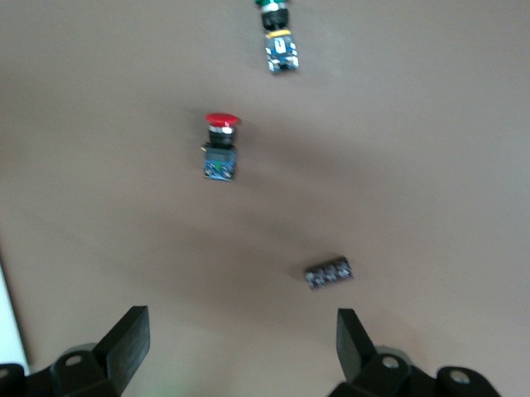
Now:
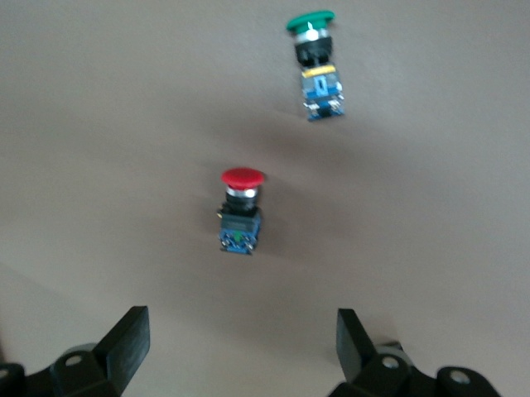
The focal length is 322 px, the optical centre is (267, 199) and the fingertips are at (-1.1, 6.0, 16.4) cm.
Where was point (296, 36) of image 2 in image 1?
[261, 8]
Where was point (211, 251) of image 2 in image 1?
[196, 182]
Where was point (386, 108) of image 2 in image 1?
[329, 65]
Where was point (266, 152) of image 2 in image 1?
[239, 100]
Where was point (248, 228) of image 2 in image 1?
[226, 158]
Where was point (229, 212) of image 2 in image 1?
[211, 146]
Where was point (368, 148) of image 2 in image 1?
[316, 96]
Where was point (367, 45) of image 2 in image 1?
[314, 17]
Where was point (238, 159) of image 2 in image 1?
[217, 105]
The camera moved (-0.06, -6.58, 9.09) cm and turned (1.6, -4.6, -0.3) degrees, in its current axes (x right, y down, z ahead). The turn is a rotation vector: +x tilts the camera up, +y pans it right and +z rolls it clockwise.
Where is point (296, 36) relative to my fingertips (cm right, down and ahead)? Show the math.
Same point in image 1: (261, 8)
Lens distortion: small, but the shift is too small to rely on once the turn is undone
Depth by eye ~ 24.8 cm
Right of the camera ~ 2.3 cm
Down from the camera ~ -12.7 cm
Offset = (right, down, depth) - fingertips = (2.3, -12.7, 24.8) - (-1.1, 6.0, 16.4) = (3.4, -18.7, 8.4) cm
Is that point where the fingertips would close? no
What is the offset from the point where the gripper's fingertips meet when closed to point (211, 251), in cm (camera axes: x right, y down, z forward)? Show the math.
Same point in image 1: (196, 182)
Lens distortion: small
Without the rotation = (196, 182) rotated by (-1.6, 4.6, 0.3) degrees = (223, 191)
Disparity in y = 191 - 251 = -60 px
Pixels from centre = 191 - 199 = -8 px
Depth = (focal length * move down - pixels from centre * move ahead) / disparity = (322 * (-6.58) - (-8) * 9.09) / (-60) = (-2118.76 - (-72.72)) / (-60) = -2046.04 / (-60) = 34.1 cm
Right of the camera = (x - centre x) * depth / focal length = (211 - 267) * 34.1 / 322 = -5.9 cm
Down from the camera = (y - centre y) * depth / focal length = (251 - 199) * 34.1 / 322 = 5.5 cm
Offset = (right, down, depth) - fingertips = (-5.9, 5.5, 34.1) - (-1.1, 6.0, 16.4) = (-4.8, -0.5, 17.7) cm
Is that point where the fingertips would close? no
